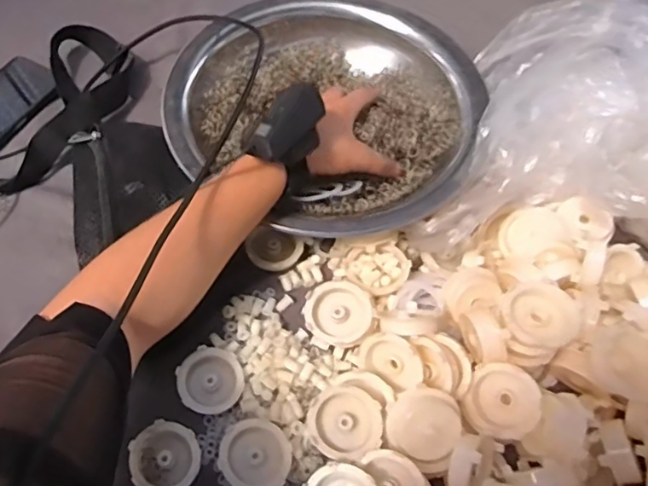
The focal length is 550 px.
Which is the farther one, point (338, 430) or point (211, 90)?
point (211, 90)

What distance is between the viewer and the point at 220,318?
0.48 m

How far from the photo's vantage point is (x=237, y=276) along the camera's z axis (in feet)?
1.70

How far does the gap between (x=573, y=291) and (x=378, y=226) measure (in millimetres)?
159

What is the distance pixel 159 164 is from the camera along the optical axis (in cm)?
47.4

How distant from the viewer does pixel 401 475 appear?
40.6 cm

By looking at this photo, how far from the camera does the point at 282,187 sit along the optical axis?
1.455 ft

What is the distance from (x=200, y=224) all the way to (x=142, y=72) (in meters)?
0.32

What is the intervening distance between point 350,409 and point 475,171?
231mm

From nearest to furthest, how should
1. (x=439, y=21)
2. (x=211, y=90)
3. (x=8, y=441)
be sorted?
(x=8, y=441) < (x=211, y=90) < (x=439, y=21)

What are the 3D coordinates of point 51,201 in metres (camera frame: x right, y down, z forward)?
(-0.272, -0.042, 0.513)

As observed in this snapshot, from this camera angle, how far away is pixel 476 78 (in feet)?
1.91

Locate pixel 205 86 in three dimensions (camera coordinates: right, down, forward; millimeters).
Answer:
(-124, -161, 563)

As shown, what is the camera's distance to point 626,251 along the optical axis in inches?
21.07

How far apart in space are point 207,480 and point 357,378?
5.60 inches

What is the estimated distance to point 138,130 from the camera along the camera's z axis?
1.675 feet

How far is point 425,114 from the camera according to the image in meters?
0.58

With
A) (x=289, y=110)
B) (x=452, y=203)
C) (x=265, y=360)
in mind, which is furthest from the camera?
(x=452, y=203)

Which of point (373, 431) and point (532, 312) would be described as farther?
point (532, 312)

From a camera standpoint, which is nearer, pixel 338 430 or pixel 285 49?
pixel 338 430

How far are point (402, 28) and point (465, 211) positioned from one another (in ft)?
0.79

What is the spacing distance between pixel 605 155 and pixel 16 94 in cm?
59.2

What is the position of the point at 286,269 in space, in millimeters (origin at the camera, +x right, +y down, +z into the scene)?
(-37, 25, 511)
